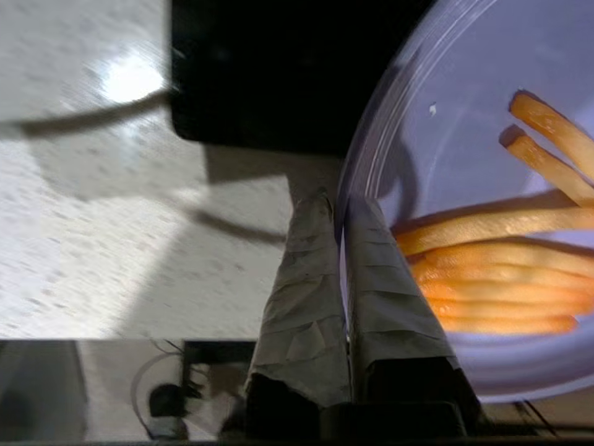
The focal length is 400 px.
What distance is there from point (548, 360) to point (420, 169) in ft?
0.383

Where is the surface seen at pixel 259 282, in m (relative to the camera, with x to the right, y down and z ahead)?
(-0.016, 0.027, 0.182)

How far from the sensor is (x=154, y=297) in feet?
0.587

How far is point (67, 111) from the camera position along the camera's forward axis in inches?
5.18

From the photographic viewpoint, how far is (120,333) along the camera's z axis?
0.616 ft

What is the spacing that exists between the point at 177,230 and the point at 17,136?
0.062 meters

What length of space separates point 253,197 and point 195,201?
0.89 inches

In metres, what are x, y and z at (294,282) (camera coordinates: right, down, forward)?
(0.000, 0.014, 0.097)

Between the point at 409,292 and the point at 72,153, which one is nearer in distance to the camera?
the point at 409,292

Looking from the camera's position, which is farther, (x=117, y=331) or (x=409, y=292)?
(x=117, y=331)

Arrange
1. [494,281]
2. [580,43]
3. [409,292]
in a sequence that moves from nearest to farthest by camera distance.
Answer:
[409,292] → [580,43] → [494,281]

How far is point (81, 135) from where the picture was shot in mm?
137

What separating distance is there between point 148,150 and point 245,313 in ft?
0.291

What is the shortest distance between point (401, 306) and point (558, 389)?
143 mm

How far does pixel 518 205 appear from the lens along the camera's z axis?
154 millimetres

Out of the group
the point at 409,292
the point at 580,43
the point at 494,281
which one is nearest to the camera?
the point at 409,292

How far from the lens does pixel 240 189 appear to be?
155mm

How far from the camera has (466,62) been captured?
0.125 meters

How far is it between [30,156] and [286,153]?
0.291ft

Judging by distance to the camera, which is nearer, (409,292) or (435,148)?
(409,292)

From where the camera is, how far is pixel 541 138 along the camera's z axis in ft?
0.469

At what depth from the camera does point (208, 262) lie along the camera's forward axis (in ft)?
0.566

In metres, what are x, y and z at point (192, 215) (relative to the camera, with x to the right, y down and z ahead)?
(-0.041, -0.003, 0.159)
